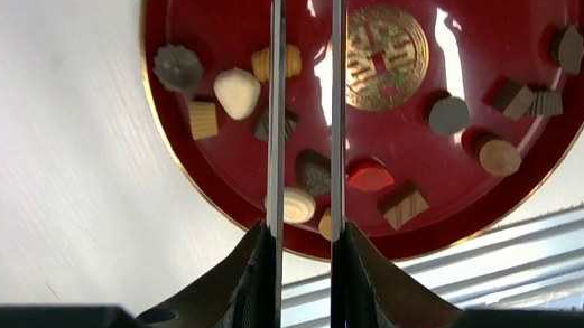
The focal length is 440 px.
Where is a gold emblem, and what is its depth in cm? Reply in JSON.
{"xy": [387, 48], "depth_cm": 29.7}
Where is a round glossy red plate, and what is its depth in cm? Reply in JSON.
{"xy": [466, 8], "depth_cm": 29.0}
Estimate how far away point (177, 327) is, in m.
0.07
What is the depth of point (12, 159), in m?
0.31
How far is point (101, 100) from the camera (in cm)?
30.0
